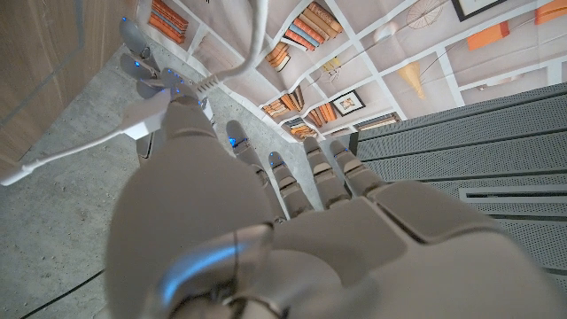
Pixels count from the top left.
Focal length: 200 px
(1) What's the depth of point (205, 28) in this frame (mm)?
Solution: 664 millimetres
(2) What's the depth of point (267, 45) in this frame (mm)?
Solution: 629 millimetres
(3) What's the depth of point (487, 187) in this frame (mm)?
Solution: 1012 millimetres
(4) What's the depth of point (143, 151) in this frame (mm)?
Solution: 256 millimetres
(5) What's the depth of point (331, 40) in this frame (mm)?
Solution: 568 millimetres
